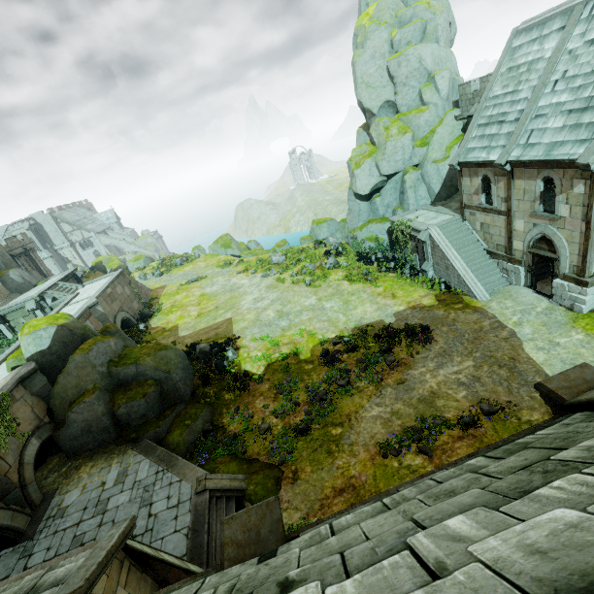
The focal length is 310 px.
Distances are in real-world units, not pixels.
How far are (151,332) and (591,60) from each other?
107 feet

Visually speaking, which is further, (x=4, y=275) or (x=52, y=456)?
(x=4, y=275)

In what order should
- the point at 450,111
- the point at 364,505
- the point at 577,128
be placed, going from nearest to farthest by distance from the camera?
the point at 364,505, the point at 577,128, the point at 450,111

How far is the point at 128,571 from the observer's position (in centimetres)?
735

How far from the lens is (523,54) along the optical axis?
17310 millimetres

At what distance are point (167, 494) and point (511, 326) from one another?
1864 centimetres

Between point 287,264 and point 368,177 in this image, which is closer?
point 368,177

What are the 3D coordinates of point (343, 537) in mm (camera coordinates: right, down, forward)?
(465, 2439, 3134)

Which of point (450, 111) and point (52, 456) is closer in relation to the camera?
point (52, 456)

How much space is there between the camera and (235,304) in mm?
27704

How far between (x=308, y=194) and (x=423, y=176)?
51.6 metres

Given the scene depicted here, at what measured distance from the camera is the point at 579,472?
240 cm

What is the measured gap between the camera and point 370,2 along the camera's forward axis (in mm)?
30363

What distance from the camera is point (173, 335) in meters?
26.1

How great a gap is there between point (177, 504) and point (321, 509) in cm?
586

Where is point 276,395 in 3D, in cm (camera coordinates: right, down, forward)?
(-121, 565, 1771)

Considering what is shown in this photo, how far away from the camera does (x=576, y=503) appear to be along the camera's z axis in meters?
2.00

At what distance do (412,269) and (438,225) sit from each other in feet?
14.9

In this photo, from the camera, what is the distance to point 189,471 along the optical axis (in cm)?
1359

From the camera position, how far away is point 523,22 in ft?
58.1

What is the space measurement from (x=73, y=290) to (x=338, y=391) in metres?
29.3

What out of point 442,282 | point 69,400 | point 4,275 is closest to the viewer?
point 69,400

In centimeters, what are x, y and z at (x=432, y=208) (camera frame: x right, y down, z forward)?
(1098, -720, 2551)
